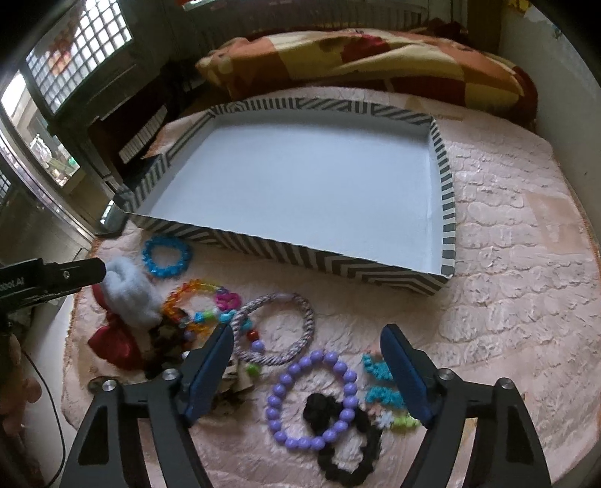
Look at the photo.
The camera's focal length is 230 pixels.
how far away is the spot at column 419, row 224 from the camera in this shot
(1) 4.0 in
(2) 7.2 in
(2) 7.2 in
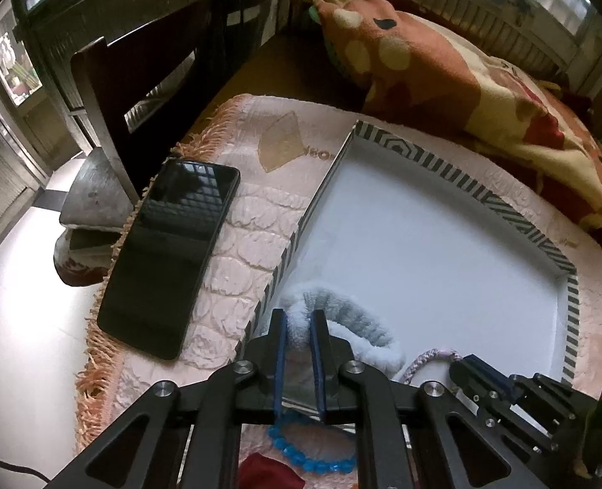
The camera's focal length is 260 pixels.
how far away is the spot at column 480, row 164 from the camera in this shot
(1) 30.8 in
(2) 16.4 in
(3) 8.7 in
(3) 8.7 in
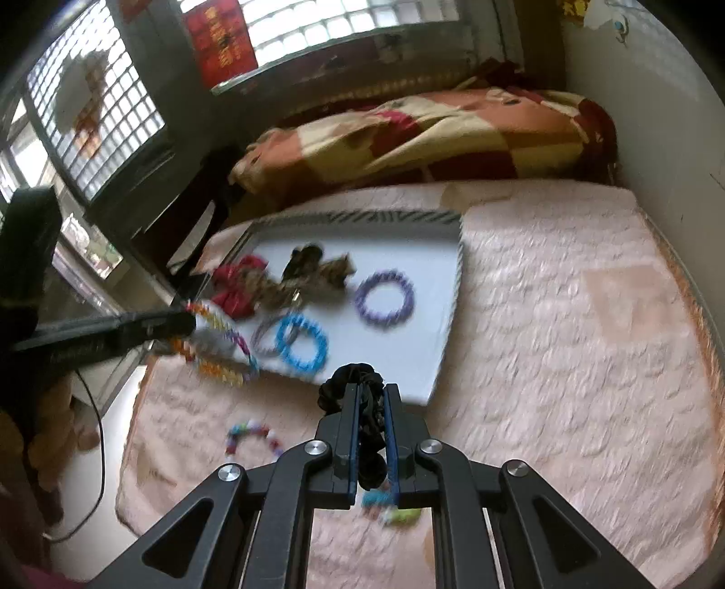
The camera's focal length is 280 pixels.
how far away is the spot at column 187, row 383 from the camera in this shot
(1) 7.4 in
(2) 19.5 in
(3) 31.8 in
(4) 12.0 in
(4) 12.0 in
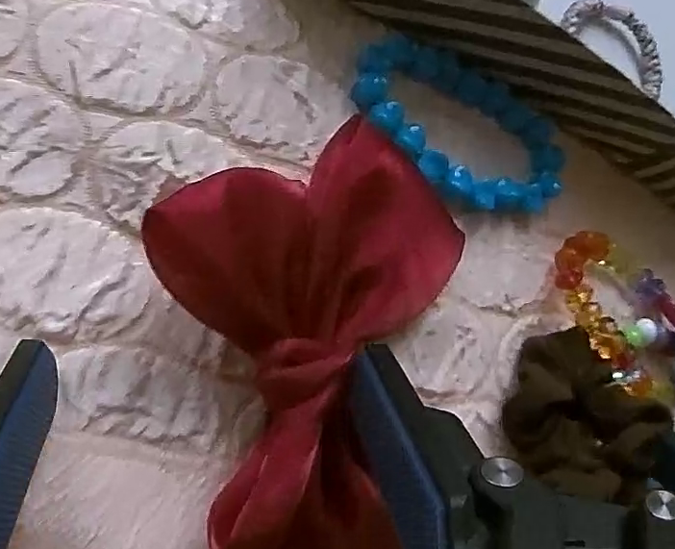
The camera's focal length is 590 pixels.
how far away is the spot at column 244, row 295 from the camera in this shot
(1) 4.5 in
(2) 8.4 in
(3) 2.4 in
(1) 4.5 in
